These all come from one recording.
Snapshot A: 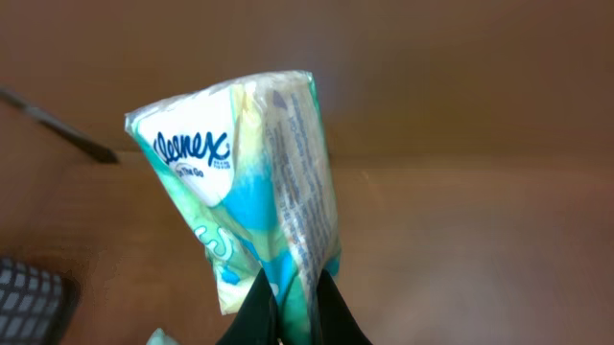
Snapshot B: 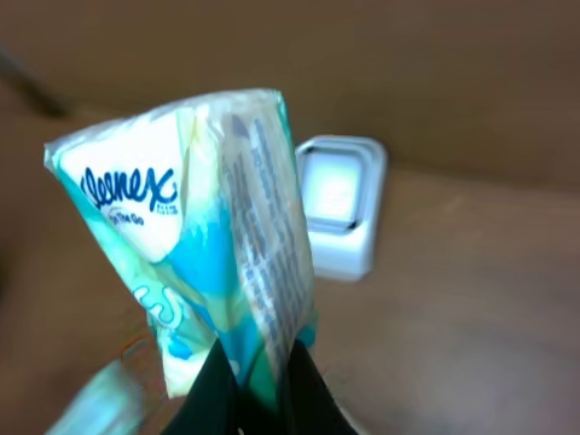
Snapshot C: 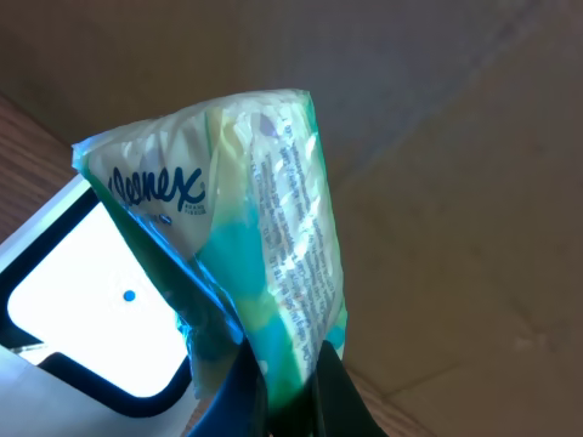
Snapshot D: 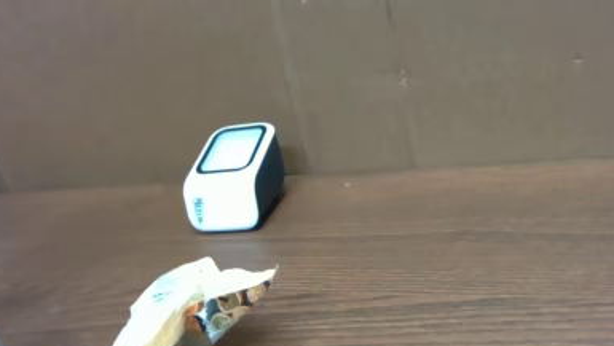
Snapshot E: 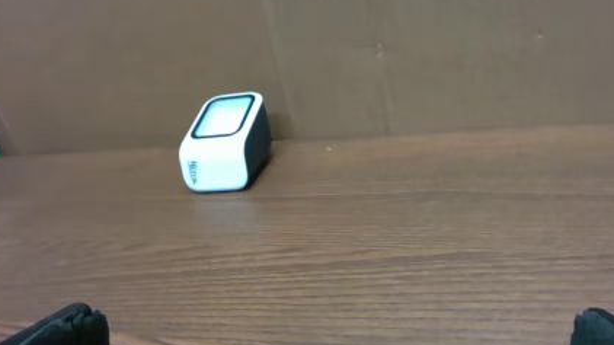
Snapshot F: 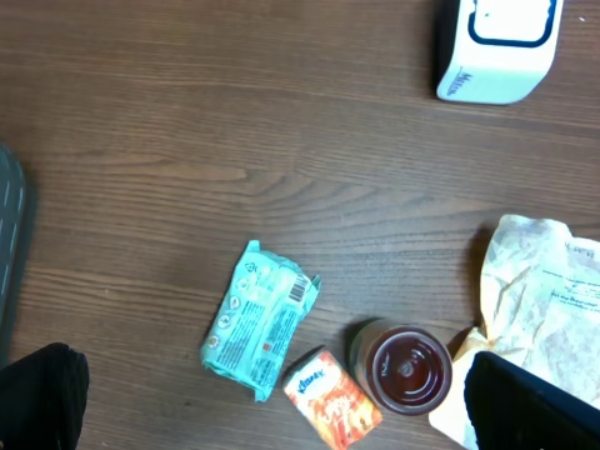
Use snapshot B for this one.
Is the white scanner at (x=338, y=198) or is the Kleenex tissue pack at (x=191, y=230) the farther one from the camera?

white scanner

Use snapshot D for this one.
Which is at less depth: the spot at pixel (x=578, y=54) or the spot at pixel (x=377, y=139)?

spot at pixel (x=578, y=54)

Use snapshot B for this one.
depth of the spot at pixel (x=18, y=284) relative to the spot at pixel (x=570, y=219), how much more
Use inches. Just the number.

4.4

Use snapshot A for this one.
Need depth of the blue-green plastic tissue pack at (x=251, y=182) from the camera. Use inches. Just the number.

2.7

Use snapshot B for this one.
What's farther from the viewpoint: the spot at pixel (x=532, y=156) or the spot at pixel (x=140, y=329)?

spot at pixel (x=140, y=329)

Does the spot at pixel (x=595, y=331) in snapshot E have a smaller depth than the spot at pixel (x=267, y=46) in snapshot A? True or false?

true

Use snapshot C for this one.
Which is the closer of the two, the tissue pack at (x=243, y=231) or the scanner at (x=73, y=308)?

tissue pack

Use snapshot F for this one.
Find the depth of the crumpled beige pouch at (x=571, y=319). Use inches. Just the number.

13.6

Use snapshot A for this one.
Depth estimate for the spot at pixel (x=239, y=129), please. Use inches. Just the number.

2.7

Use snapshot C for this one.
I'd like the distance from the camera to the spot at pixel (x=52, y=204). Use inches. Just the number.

5.7

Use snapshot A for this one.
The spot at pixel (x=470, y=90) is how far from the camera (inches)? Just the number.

14.7

